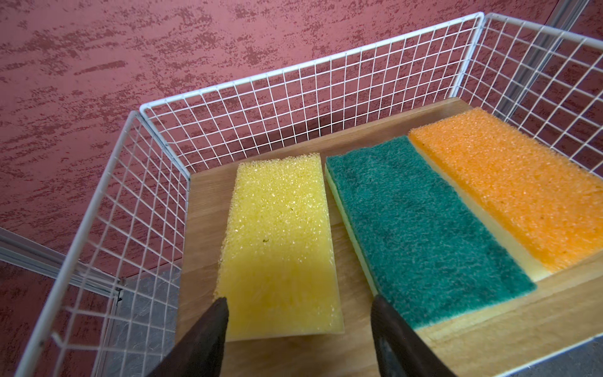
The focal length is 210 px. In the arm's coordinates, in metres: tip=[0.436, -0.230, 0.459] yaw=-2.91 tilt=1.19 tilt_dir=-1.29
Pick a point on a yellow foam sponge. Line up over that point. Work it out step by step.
Yellow foam sponge: at (277, 275)
Going straight down, the gripper lands at: (301, 318)
Offset right in the image: about -0.012 m
Offset up in the image: about 0.019 m
Image right, in the arm's axes = (cos(yaw), sin(yaw)) = (cos(-2.91), sin(-2.91)) = (-0.973, -0.230)
Image up, in the arm's axes = (-sin(yaw), cos(yaw)) = (0.230, -0.973)
Move = offset right * image right + offset up * image up = -0.012 * (-0.973, -0.230) + 0.019 * (0.230, -0.973) = (0.016, -0.016) m
New position = tip + move = (0.436, -0.230) + (0.016, -0.016) = (0.452, -0.246) m
Distance to move = sqrt(0.016^2 + (-0.016)^2) = 0.023 m
Lined up to begin with (within 0.02 m)? 0.023 >= 0.02, so no
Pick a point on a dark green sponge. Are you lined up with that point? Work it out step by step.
Dark green sponge: at (440, 267)
Going straight down, the gripper lands at: (301, 318)
Offset right in the image: about 0.073 m
Offset up in the image: about 0.019 m
Image right, in the arm's axes = (cos(yaw), sin(yaw)) = (cos(-2.91), sin(-2.91)) = (-0.973, -0.230)
Image up, in the arm's axes = (-sin(yaw), cos(yaw)) = (0.230, -0.973)
Move = offset right * image right + offset up * image up = 0.073 * (-0.973, -0.230) + 0.019 * (0.230, -0.973) = (-0.067, -0.035) m
New position = tip + move = (0.436, -0.230) + (-0.067, -0.035) = (0.369, -0.265) m
Distance to move = sqrt((-0.067)^2 + (-0.035)^2) = 0.076 m
Lined up (within 0.02 m)? 0.076 >= 0.02, so no
